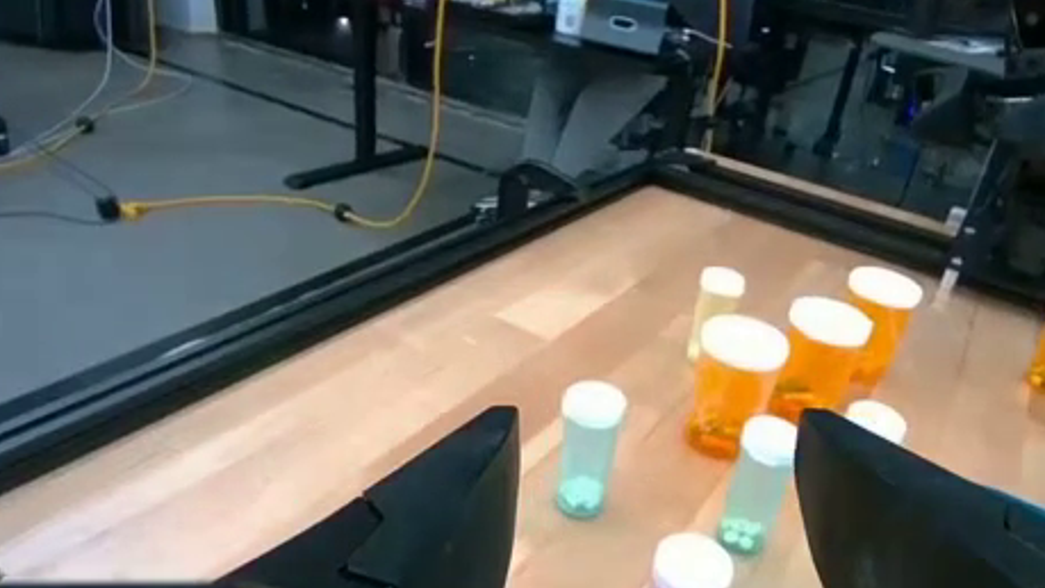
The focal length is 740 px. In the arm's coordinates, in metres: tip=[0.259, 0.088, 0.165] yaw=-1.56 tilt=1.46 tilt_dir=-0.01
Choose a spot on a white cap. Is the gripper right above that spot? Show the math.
White cap: at (693, 561)
Where the gripper would land: below the picture
Error right in the picture ≈ 0.043 m
Error up in the picture ≈ 0.092 m
Picture right, in the arm's axes = (cos(yaw), sin(yaw)) = (cos(-1.56), sin(-1.56)) = (0.011, -1.000)
Picture up, in the arm's axes = (-sin(yaw), cos(yaw)) = (1.000, 0.011)
Move = error right · picture right + error up · picture up = 0.043 · (0.011, -1.000) + 0.092 · (1.000, 0.011) = (0.092, -0.042) m
Goal = tip + move = (0.259, 0.088) + (0.092, -0.042) = (0.351, 0.046) m
Distance to move = √(0.092² + (-0.042)²) = 0.101 m
Lined up (within 0.02 m)? 0.101 ≥ 0.02, so no
